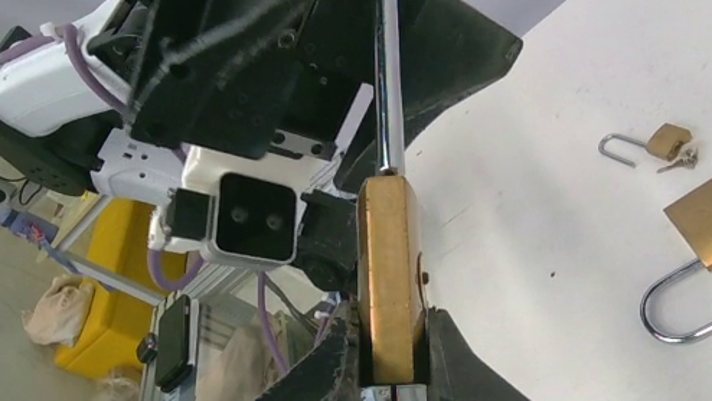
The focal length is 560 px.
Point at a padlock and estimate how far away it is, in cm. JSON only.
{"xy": [669, 137], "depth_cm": 48.9}
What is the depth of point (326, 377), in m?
0.094
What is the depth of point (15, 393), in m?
2.361
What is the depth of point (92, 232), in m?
3.019
